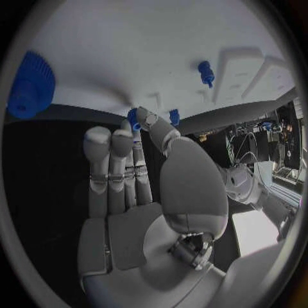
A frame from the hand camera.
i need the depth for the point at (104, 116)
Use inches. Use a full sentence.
In camera coordinates, the point at (104, 116) has a depth of 6 inches.
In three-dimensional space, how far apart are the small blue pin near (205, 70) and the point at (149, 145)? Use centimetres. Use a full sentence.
The distance from the small blue pin near (205, 70) to the point at (149, 145) is 93 centimetres.
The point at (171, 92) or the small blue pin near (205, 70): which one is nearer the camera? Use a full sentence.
In the comparison between the point at (171, 92) and the small blue pin near (205, 70), the closer to the camera is the small blue pin near (205, 70).
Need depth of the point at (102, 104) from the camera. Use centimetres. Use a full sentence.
In camera coordinates, the point at (102, 104) has a depth of 10 centimetres.
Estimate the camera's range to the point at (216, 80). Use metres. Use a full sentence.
Relative to the camera, the point at (216, 80) sits at a depth of 0.08 metres.
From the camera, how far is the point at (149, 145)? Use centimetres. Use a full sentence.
The point at (149, 145) sits 98 centimetres from the camera.
